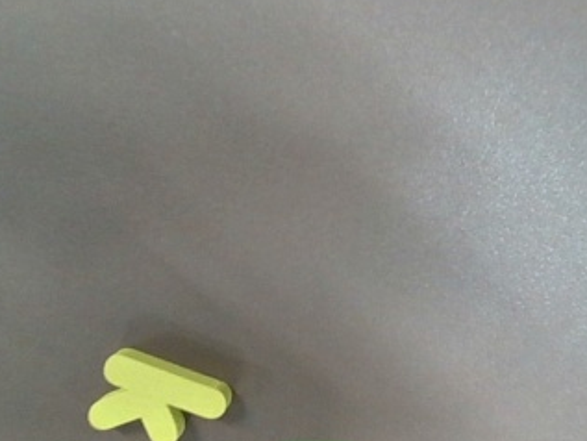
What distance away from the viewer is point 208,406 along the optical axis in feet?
0.619

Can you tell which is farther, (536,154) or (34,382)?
(34,382)

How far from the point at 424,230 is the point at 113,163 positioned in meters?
0.083

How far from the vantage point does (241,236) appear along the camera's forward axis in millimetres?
191

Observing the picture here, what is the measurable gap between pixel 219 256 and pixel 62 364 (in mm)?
53

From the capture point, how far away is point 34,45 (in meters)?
0.193

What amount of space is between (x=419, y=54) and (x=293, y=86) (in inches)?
1.29

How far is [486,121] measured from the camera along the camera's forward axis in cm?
18.2

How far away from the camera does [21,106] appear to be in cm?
19.4

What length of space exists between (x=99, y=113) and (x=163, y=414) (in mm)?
80

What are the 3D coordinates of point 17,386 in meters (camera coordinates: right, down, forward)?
(-0.075, 0.046, 0.202)

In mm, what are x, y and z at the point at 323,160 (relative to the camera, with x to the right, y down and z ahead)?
(8, -15, 187)

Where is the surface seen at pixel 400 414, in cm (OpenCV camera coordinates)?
(2.9, 5.3, 19.1)

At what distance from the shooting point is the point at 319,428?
19.4 centimetres

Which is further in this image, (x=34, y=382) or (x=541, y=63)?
(x=34, y=382)

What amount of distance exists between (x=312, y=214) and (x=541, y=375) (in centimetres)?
7.6

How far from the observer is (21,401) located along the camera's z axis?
202mm

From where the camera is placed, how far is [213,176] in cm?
19.1

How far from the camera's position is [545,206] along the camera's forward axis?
0.182 metres
